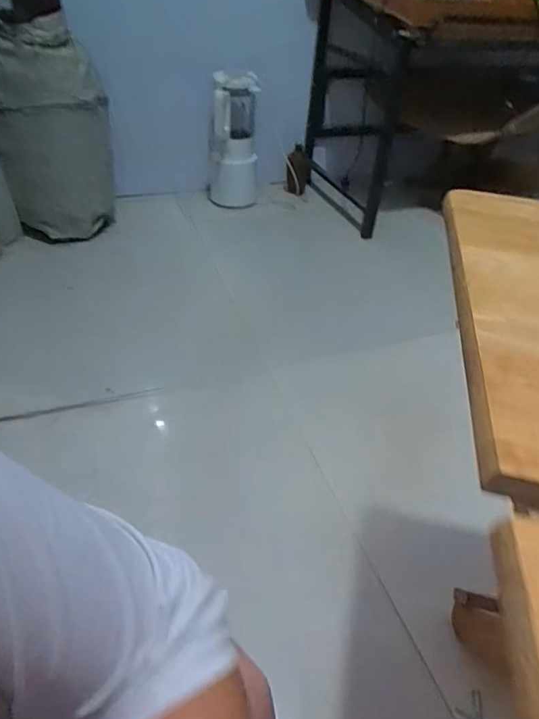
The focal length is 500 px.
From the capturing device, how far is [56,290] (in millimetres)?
1728

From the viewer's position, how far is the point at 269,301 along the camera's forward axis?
222.0 centimetres

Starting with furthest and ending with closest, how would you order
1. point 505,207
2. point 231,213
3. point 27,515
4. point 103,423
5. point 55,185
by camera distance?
point 231,213 > point 55,185 > point 103,423 > point 505,207 > point 27,515

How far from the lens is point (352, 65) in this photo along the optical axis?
6.056 ft

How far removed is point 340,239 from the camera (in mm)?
1958

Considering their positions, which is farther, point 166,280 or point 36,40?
point 166,280

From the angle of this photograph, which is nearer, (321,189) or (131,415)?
(131,415)

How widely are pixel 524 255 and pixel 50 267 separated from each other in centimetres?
165.8

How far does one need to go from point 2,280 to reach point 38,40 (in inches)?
29.39

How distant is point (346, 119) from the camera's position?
2.066 meters

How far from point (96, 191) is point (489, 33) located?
1344mm

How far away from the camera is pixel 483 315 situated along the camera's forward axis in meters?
0.337

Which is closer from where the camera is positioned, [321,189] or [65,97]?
[65,97]

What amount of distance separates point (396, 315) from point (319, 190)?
2.047 ft

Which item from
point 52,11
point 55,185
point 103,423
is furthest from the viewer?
point 55,185

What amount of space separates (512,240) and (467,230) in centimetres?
3.8

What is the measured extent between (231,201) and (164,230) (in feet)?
1.193

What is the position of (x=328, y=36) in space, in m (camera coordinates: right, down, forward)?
(0.213, -1.169, 1.788)

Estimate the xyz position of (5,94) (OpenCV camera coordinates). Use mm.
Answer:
(-807, -809, 1482)

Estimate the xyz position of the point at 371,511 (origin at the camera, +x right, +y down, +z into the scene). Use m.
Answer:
(0.197, 0.293, 0.971)

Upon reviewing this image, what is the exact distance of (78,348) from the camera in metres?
1.737

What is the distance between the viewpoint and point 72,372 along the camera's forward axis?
1720mm

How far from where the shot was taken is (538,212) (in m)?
0.488
